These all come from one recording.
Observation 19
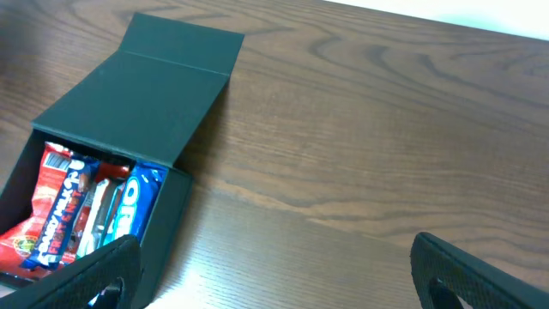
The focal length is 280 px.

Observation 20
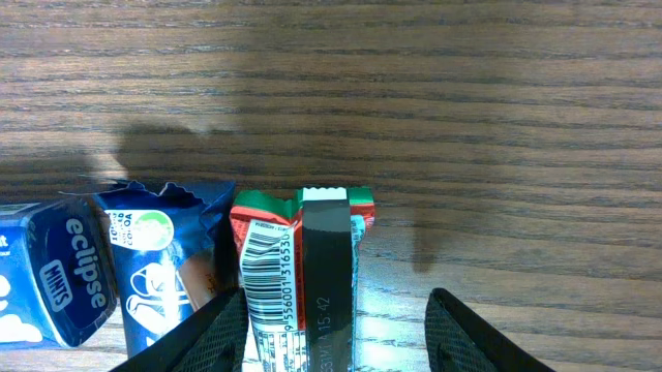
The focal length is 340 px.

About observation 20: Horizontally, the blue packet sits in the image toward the left.
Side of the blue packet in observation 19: left.
